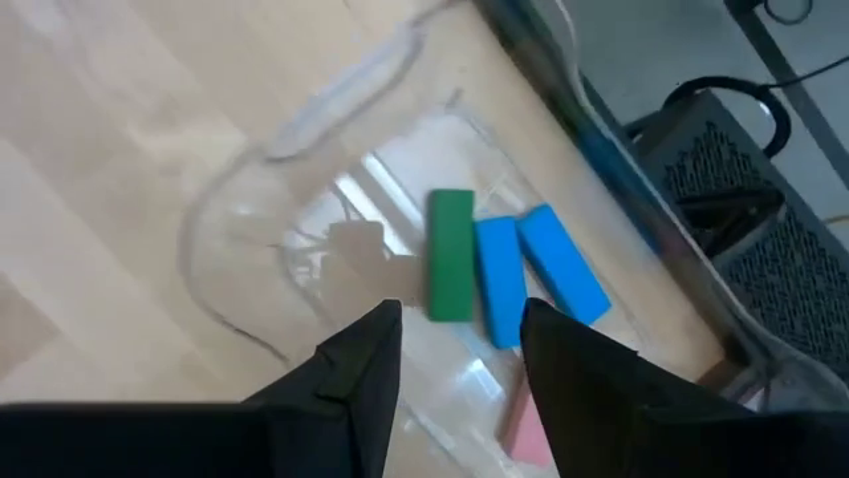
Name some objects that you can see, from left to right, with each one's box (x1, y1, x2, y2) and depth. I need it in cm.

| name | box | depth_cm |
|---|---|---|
| clear plastic container | [179, 1, 768, 477] | 24.5 |
| green block | [428, 190, 475, 323] | 24.0 |
| blue block | [475, 216, 527, 349] | 24.5 |
| pink block | [503, 377, 552, 467] | 25.1 |
| blue block | [517, 204, 610, 325] | 25.1 |

